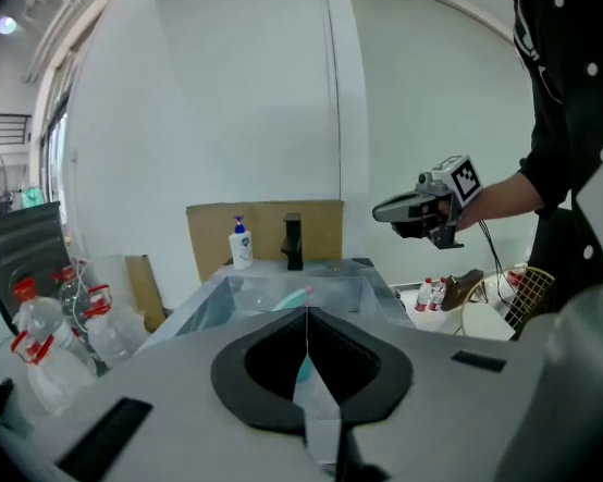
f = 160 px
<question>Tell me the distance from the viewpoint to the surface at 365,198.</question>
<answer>Roughly 52.8 centimeters from the viewpoint.</answer>
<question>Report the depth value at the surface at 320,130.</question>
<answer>Roughly 47.6 centimeters.</answer>
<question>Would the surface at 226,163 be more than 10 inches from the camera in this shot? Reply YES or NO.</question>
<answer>YES</answer>
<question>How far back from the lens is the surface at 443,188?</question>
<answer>Approximately 20.8 centimeters.</answer>
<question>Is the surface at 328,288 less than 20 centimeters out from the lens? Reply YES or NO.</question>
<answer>NO</answer>
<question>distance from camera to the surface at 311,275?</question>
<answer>About 48.6 centimeters from the camera.</answer>
